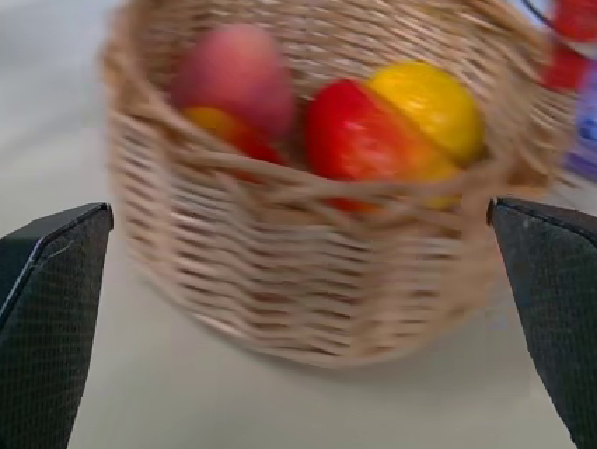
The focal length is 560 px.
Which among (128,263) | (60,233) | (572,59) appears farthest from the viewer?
(128,263)

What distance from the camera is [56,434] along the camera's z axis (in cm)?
7.2

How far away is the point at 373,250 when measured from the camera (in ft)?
0.581

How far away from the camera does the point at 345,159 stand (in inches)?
10.01

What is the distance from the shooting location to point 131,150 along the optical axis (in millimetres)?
194

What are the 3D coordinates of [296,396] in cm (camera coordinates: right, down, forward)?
(-0.1, 6.6, 21.8)

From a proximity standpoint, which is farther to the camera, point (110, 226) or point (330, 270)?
point (330, 270)

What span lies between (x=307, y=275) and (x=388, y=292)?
0.101 feet

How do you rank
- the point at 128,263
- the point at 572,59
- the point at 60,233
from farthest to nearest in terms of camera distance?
1. the point at 128,263
2. the point at 572,59
3. the point at 60,233

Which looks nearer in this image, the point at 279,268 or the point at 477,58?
the point at 279,268

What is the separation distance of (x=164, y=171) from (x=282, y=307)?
65 mm

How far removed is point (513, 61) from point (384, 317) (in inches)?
5.32

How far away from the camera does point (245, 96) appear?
0.270 m

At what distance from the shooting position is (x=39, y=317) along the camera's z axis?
0.222ft

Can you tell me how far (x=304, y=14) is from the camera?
31.3 centimetres

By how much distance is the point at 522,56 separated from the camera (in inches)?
9.91

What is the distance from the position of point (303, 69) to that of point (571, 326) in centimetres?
27.7

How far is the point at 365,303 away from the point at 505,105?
0.412 ft

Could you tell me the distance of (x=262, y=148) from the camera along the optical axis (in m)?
0.263

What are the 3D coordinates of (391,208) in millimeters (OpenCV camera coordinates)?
(27, -5, 167)

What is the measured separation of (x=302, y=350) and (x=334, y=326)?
0.021 metres

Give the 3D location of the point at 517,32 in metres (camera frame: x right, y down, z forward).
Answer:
(0.099, -0.087, 0.254)

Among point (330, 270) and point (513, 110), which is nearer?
point (330, 270)
